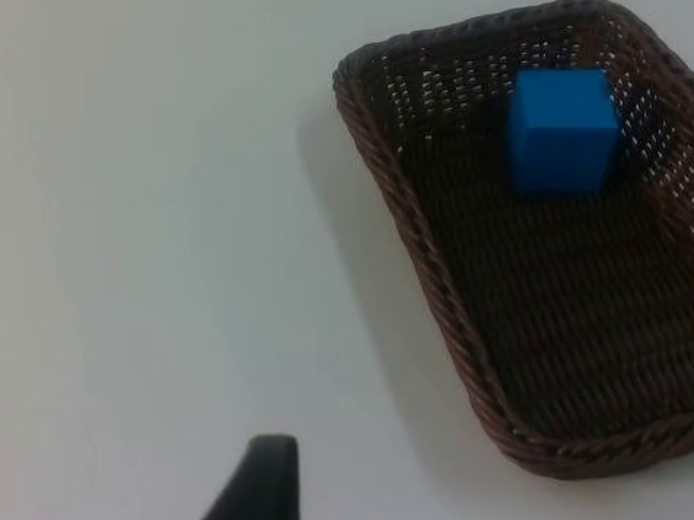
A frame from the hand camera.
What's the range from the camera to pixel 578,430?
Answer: I'd say 43.6 centimeters.
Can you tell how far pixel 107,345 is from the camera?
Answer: Somewhere near 47.7 centimeters.
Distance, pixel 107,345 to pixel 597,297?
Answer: Looks like 26.3 centimeters.
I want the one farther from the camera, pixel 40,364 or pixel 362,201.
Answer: That would be pixel 362,201.
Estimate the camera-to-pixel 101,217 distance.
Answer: Somewhere near 53.7 centimeters.
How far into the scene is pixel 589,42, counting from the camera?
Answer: Around 56.1 centimeters.
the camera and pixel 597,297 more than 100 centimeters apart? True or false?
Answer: false
